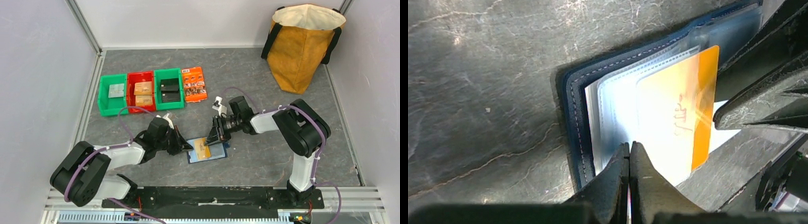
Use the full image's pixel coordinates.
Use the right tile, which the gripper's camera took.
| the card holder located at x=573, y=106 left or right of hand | left |
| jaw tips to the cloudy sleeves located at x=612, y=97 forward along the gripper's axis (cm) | 0.9 |
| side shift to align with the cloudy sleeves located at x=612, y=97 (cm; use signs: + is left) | +0.7 |
